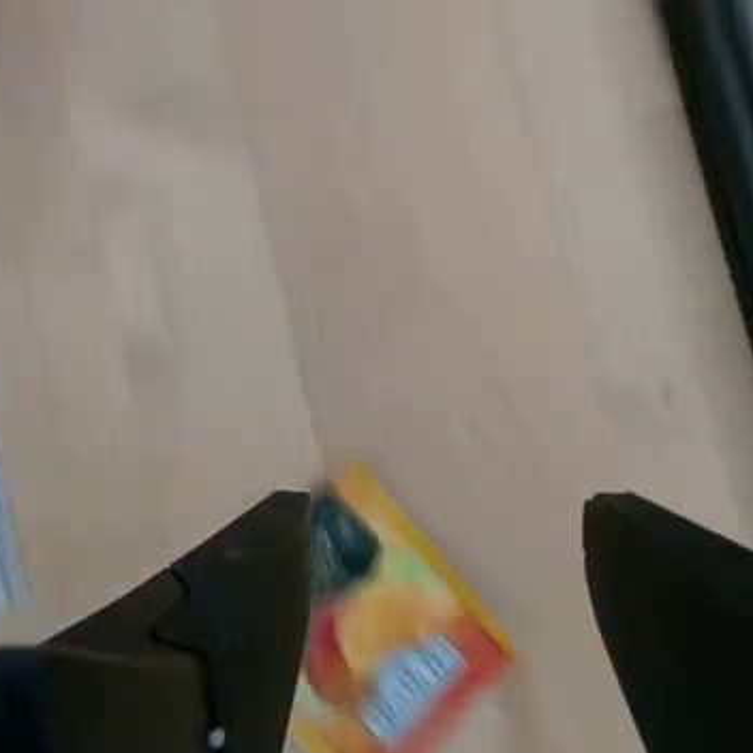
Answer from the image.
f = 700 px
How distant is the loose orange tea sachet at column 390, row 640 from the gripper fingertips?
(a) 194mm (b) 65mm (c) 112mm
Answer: (c) 112mm
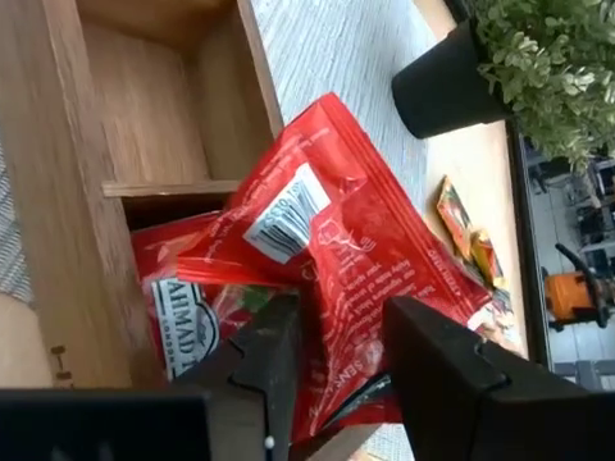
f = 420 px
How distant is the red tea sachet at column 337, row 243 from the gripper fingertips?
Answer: 16mm.
